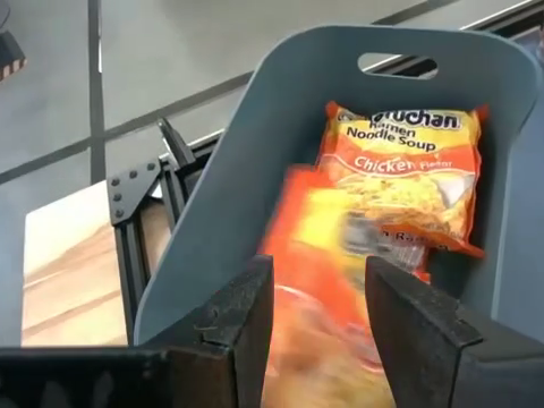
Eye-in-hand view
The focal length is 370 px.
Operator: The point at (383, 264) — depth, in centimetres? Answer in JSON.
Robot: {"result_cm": 9.7}
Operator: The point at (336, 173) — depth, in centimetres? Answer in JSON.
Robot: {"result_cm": 27.4}
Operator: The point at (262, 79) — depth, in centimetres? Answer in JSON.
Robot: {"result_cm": 27.2}
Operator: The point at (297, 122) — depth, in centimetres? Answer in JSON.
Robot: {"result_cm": 31.8}
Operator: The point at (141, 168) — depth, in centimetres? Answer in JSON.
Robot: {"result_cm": 38.8}
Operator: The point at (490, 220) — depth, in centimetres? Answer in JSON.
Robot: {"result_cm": 23.8}
